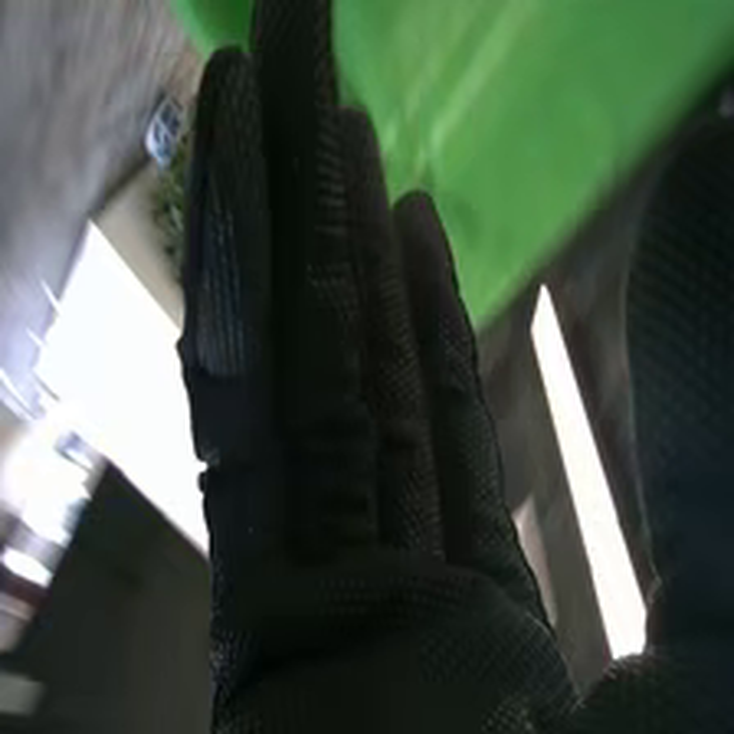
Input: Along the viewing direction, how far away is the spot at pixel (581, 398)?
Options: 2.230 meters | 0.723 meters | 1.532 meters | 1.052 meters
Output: 1.532 meters
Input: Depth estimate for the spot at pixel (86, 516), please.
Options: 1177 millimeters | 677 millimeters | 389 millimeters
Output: 677 millimeters
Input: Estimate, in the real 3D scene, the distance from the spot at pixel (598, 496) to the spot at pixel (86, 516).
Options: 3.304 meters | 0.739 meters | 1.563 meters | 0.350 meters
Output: 1.563 meters
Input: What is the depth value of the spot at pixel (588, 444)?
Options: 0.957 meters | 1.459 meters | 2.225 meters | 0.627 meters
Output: 1.459 meters
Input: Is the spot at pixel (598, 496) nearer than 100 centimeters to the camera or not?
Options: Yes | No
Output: No
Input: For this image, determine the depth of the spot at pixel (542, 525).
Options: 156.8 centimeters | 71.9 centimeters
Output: 156.8 centimeters
